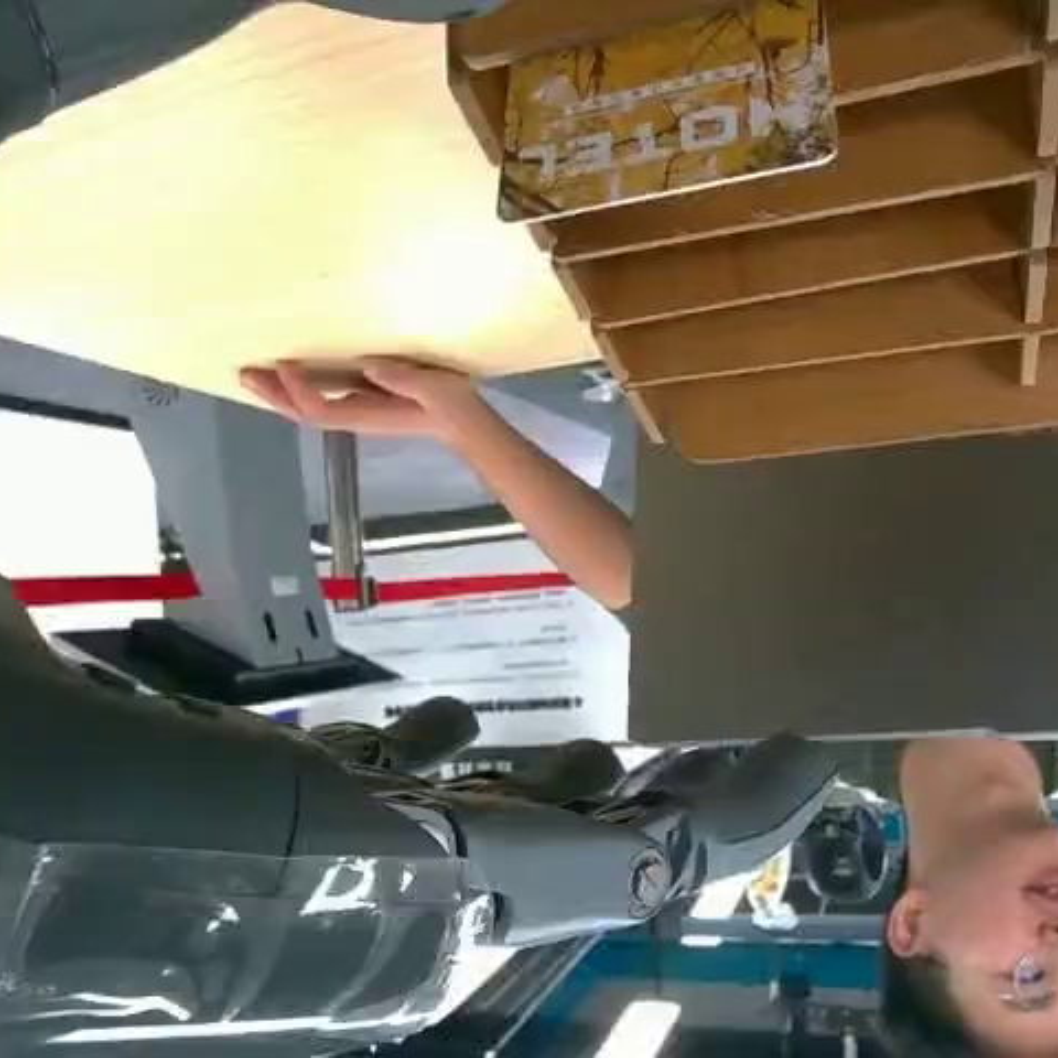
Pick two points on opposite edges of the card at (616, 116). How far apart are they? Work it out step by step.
True size ≈ 5.5 cm
Opposite edges: (498, 141), (830, 73)
Size in the image = √((830 - 498)² + (141 - 73)²) = 339 px
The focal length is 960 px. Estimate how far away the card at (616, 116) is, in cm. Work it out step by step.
Depth = focal length · true size / size in the image = 960 · 5.5 / 339 = 15.6 cm
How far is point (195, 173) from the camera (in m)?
0.36
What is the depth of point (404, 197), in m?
0.40
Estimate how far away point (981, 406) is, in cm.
25.3
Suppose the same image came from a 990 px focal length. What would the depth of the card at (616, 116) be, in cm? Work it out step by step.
Depth = focal length · true size / size in the image = 990 · 5.5 / 339 = 16.1 cm
